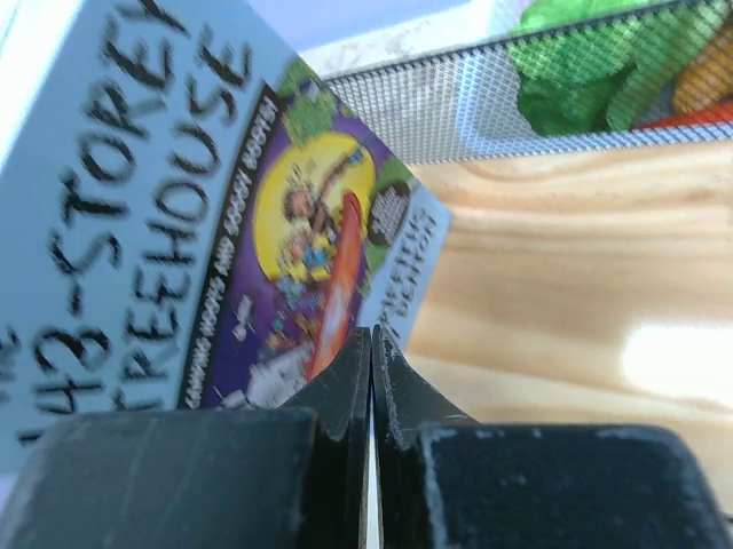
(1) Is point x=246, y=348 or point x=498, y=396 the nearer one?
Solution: Point x=246, y=348, I think.
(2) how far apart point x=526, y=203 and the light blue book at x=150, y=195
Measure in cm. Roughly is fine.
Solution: About 18cm.
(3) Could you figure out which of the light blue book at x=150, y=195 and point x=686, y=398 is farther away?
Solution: Point x=686, y=398, it's more distant.
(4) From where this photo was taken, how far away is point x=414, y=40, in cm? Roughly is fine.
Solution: That's 53cm.
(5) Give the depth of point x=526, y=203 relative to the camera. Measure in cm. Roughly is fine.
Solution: Its depth is about 23cm.
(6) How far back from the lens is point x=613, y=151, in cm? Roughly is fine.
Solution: The camera is 21cm from point x=613, y=151.
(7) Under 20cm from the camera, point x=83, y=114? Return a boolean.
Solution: True
